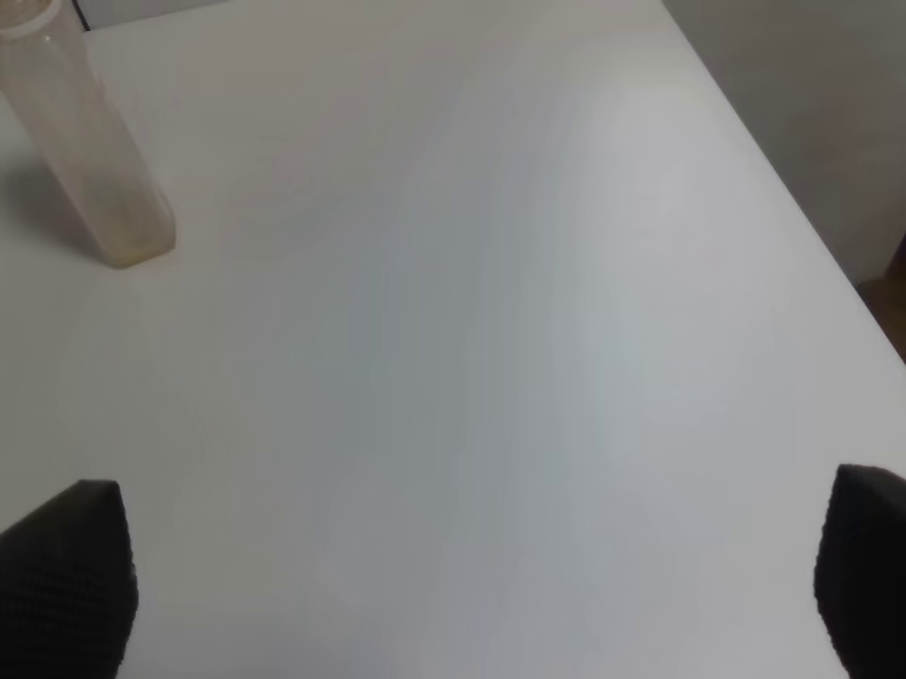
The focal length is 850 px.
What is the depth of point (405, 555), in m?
0.359
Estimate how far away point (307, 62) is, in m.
0.593
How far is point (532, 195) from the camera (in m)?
0.490
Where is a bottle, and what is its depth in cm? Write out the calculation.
Pixel: (89, 149)
Endpoints: (37, 148), (116, 110)
Apparent size = √((116 − 37)² + (148 − 110)²) = 88 px
Actual size ≈ 4.3 cm
Distance = focal length × actual size / apparent size = 850 × 4.3 / 88 = 41.5 cm
